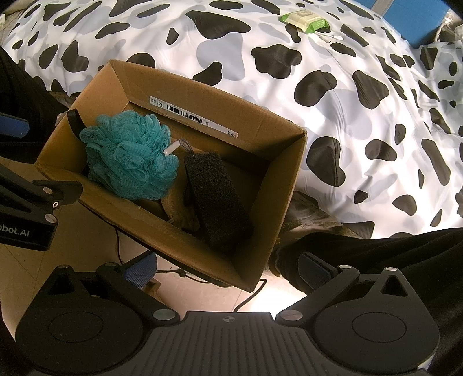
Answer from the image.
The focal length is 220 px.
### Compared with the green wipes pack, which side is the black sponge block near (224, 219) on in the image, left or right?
left

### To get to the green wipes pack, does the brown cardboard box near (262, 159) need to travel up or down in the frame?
up

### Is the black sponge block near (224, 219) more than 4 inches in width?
no

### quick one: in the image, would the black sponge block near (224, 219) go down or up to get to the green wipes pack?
up

